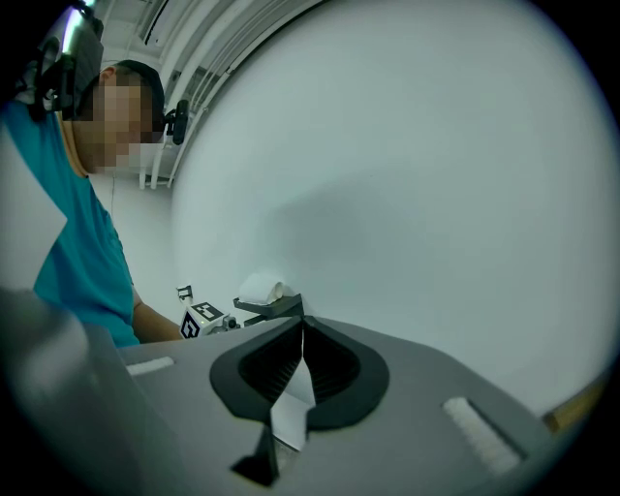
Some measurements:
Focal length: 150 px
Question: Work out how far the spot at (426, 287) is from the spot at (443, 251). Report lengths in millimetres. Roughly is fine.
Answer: 66 mm

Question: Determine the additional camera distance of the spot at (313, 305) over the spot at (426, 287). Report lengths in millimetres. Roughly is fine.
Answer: 125 mm

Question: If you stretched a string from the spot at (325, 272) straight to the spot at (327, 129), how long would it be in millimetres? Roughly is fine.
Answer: 338 mm

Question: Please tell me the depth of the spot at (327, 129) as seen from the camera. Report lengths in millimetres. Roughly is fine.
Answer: 297 mm

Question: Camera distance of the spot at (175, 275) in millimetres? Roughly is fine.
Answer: 1332 mm

